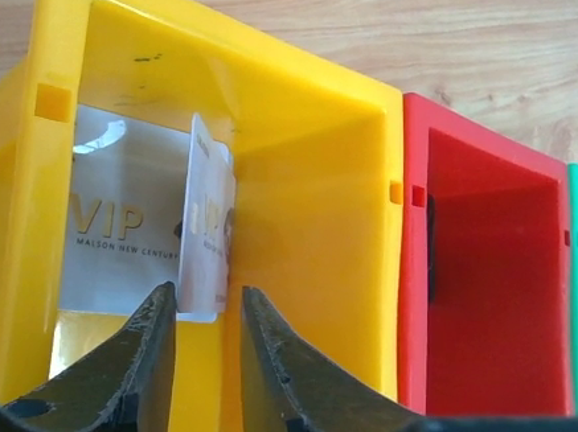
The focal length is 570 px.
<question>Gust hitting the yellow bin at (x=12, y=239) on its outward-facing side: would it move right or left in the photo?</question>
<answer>Right.</answer>
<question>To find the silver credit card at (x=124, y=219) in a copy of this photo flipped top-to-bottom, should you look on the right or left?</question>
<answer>Left.</answer>
